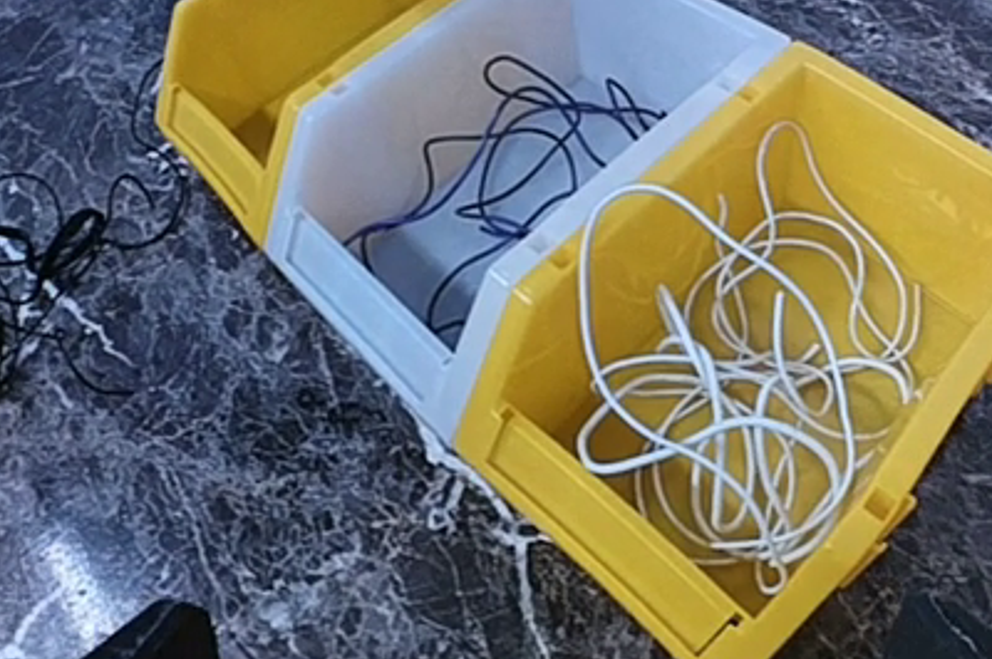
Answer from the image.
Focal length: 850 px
To hold on to the part of the yellow bin at (x=281, y=26) with a single half-width crop, which side should I cut away, right or left?
A. right
B. left
=> A. right
Which of the image's two halves, left or right, should you print if you want the part of the yellow bin at (x=281, y=26) out of the print?
A. left
B. right
=> B. right
